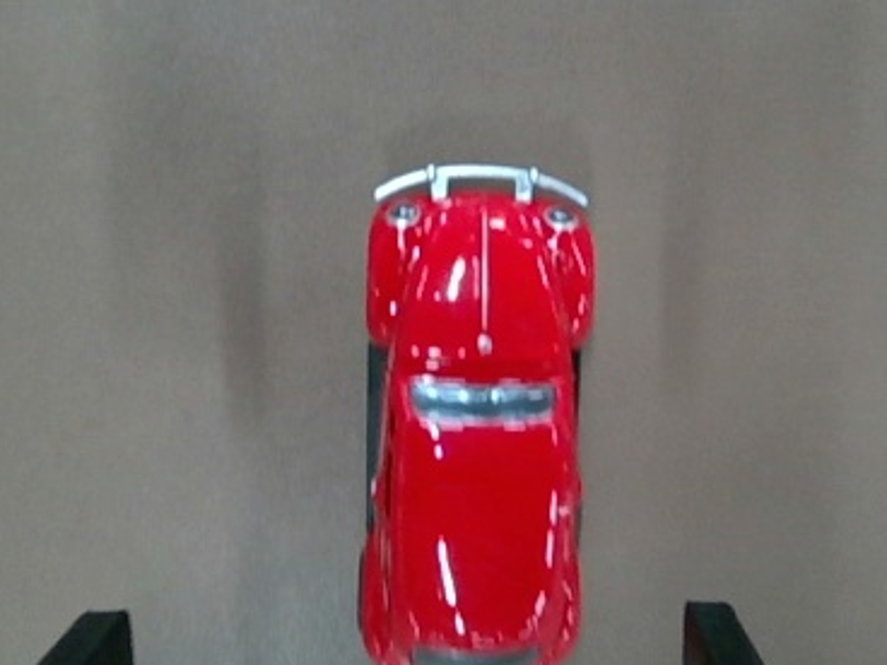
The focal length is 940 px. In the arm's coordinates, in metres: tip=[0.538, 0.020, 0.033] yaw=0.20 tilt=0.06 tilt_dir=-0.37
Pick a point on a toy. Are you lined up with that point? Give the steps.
Toy: at (471, 466)
Going straight down, the gripper lands at: (414, 609)
Offset right in the image ≈ 0.010 m
Offset up in the image ≈ 0.026 m
Image right, in the arm's axes = (cos(yaw), sin(yaw)) = (cos(0.20), sin(0.20)) = (0.980, 0.199)
Image up, in the arm's axes = (-sin(yaw), cos(yaw)) = (-0.199, 0.980)
Move = offset right * image right + offset up * image up = 0.010 * (0.980, 0.199) + 0.026 * (-0.199, 0.980) = (0.005, 0.027) m
Target = tip + move = (0.538, 0.020) + (0.005, 0.027) = (0.543, 0.047) m
Distance to move = sqrt(0.005^2 + 0.027^2) = 0.027 m
Lined up (within 0.02 m)? 0.027 >= 0.02, so no
